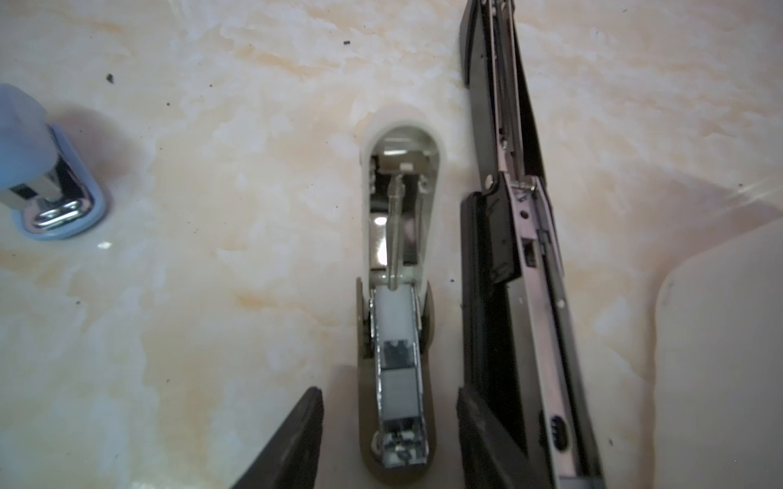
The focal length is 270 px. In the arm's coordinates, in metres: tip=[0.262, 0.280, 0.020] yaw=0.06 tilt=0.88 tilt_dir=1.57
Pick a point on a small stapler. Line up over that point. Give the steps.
Small stapler: pixel (526, 428)
Where the gripper would land: (386, 401)
Error right in the image ≈ 0.043 m
Error up in the image ≈ -0.007 m
Image right, in the arm's axes = (cos(yaw), sin(yaw)) = (cos(0.06), sin(0.06)) = (0.998, 0.060)
Image up, in the arm's axes = (-sin(yaw), cos(yaw)) = (-0.060, 0.998)
Move = error right × image right + error up × image up = 0.043 × (0.998, 0.060) + (-0.007) × (-0.060, 0.998) = (0.043, -0.004) m
Target = tip + move = (0.262, 0.280) + (0.043, -0.004) = (0.305, 0.276) m
Length of the move = √(0.043² + (-0.004)²) = 0.043 m
Lined up to begin with (within 0.02 m)? 0.043 ≥ 0.02, so no
